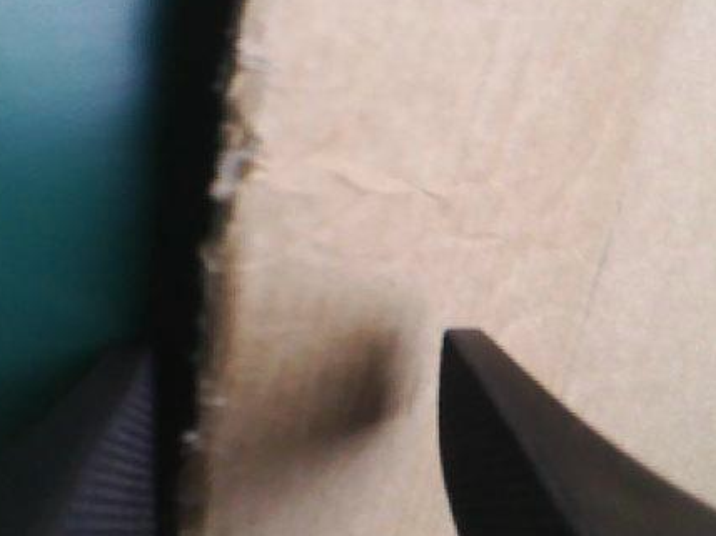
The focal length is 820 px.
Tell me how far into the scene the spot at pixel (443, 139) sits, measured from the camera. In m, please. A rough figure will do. 0.13 m
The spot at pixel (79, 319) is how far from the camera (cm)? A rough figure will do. 11 cm
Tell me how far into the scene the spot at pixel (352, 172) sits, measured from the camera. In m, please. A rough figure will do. 0.12 m
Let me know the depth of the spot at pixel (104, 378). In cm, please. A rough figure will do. 10 cm
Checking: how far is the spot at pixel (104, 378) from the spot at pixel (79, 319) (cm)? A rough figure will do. 1 cm
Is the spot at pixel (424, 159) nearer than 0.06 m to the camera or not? no
